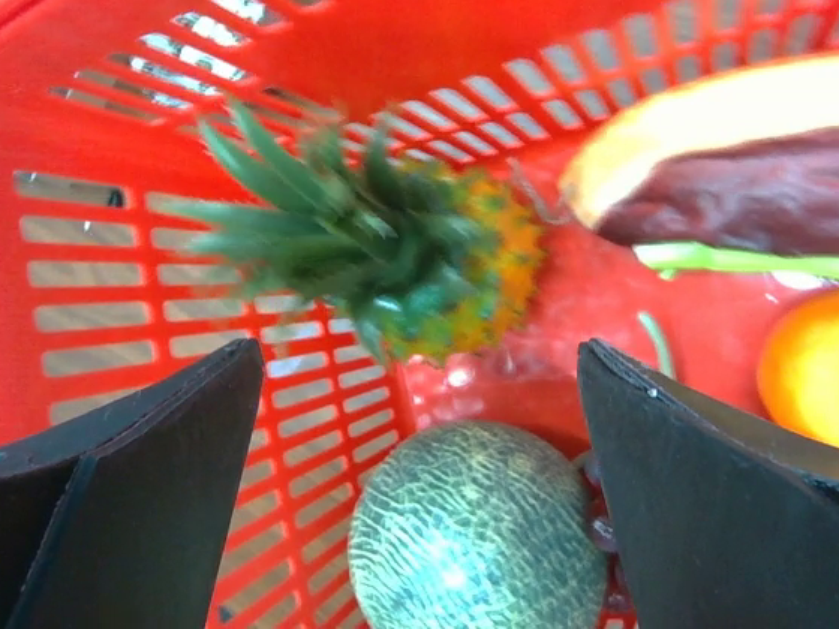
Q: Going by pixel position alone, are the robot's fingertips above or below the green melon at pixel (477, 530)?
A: above
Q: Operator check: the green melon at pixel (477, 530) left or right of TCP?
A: right
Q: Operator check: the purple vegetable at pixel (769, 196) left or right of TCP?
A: right
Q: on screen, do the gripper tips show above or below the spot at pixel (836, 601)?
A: above
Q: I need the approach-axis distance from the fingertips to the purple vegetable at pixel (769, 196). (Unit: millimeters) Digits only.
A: 99
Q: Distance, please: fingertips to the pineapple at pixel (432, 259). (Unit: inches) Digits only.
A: 3.7
